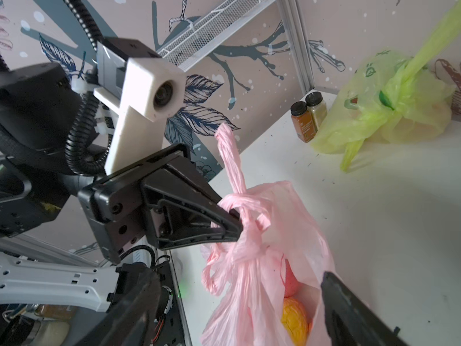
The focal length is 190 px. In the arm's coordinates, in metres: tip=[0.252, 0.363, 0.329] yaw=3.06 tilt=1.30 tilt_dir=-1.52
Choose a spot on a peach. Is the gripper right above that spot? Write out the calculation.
Peach: at (293, 317)
Where the gripper would land: below the image
Error right in the image: about -0.035 m
Error up in the image: about 0.037 m
Image right, in the arm's axes = (cos(yaw), sin(yaw)) = (cos(3.06), sin(3.06)) = (-0.997, 0.082)
Image up, in the arm's axes = (-sin(yaw), cos(yaw)) = (-0.082, -0.997)
Move = error right * image right + error up * image up = -0.035 * (-0.997, 0.082) + 0.037 * (-0.082, -0.997) = (0.032, -0.040) m
New position = tip + move = (0.252, 0.363) + (0.032, -0.040) = (0.284, 0.323) m
Distance to move = sqrt(0.032^2 + (-0.040)^2) = 0.051 m
Lined up (within 0.02 m)? 0.051 >= 0.02, so no
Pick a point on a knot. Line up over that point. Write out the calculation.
Knot: at (239, 206)
Where the gripper would land: below the image
Error right in the image: about -0.006 m
Error up in the image: about 0.052 m
Image right, in the arm's axes = (cos(yaw), sin(yaw)) = (cos(3.06), sin(3.06)) = (-0.997, 0.082)
Image up, in the arm's axes = (-sin(yaw), cos(yaw)) = (-0.082, -0.997)
Move = error right * image right + error up * image up = -0.006 * (-0.997, 0.082) + 0.052 * (-0.082, -0.997) = (0.002, -0.052) m
New position = tip + move = (0.252, 0.363) + (0.002, -0.052) = (0.254, 0.311) m
Distance to move = sqrt(0.002^2 + (-0.052)^2) = 0.052 m
Lined up to begin with (within 0.02 m)? 0.052 >= 0.02, so no
